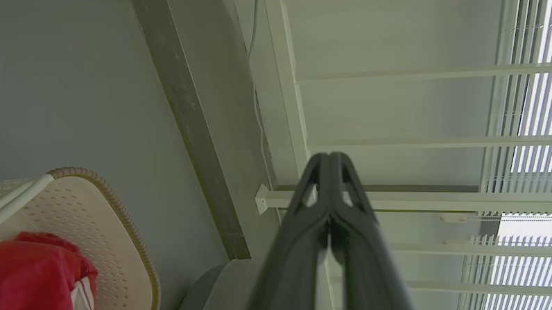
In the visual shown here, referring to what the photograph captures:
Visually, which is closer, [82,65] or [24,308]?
[24,308]

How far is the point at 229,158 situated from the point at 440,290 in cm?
85.4

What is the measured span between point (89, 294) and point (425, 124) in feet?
2.834

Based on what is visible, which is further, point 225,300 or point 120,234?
point 225,300

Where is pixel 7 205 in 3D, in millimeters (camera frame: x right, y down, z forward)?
(-236, 45, 319)

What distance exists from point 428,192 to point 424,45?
46.7 centimetres

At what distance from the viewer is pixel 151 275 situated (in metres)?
0.525

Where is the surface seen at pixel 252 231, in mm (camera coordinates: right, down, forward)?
(-69, 230, 1040)

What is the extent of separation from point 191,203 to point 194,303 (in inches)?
9.25

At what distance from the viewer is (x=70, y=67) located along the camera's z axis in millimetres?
557

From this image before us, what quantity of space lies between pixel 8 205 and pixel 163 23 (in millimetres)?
480

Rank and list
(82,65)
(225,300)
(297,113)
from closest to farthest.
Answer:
(82,65) → (225,300) → (297,113)

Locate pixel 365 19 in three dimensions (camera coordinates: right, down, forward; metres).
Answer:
(0.228, -0.349, 0.837)

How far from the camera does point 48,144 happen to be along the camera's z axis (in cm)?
52.3

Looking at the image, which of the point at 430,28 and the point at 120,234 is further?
the point at 430,28

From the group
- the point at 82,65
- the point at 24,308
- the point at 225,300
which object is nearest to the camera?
the point at 24,308

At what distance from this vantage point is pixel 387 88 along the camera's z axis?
2.971 ft

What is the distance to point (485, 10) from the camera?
29.43 inches

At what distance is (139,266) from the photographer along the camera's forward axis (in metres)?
0.520

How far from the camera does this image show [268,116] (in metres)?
1.169

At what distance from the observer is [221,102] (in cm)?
86.8

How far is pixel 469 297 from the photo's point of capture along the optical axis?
3.675 ft

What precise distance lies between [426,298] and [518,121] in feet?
2.374
